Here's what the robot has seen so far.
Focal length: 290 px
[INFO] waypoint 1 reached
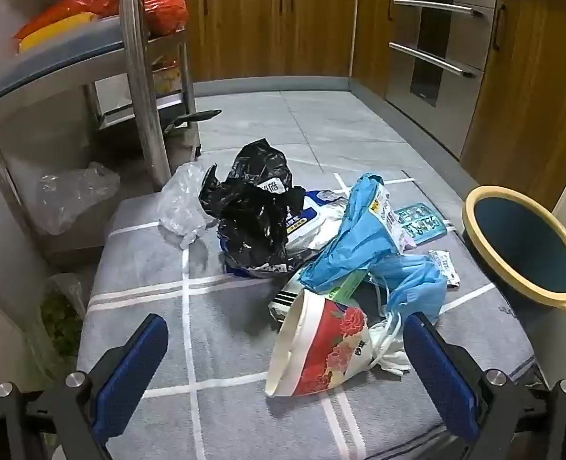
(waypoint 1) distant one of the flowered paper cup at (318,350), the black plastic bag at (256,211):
the black plastic bag
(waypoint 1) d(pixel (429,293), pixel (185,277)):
10.4 in
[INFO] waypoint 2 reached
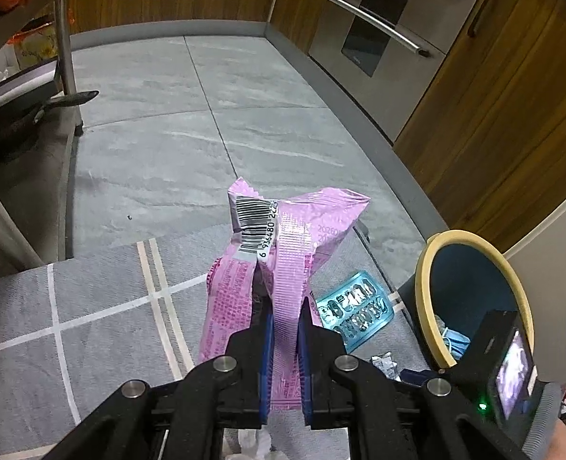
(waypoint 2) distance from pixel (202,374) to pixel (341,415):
1.6 in
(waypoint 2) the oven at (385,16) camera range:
25.7 in
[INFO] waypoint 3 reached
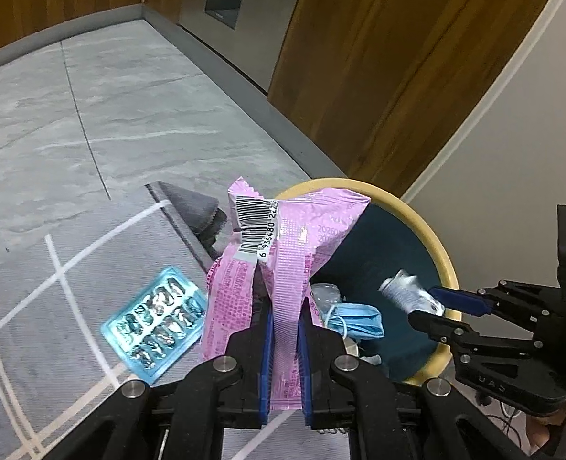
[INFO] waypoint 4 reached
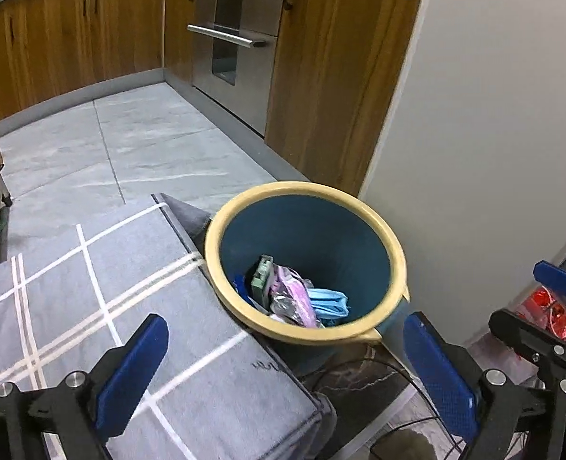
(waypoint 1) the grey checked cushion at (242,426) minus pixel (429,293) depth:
-1.6 in
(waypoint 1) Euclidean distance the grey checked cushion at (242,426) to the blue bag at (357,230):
7.8 in
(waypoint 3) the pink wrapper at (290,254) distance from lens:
4.0 in
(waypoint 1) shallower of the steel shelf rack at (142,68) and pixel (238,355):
pixel (238,355)
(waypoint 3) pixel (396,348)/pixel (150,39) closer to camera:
pixel (396,348)
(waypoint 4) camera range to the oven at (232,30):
30.2 in
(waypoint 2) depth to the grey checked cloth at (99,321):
9.5 in
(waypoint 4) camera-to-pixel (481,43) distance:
8.8 in
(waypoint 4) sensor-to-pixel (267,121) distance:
31.8 in
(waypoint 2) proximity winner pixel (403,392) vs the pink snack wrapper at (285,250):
pixel (403,392)
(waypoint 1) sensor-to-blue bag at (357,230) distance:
10.0 in
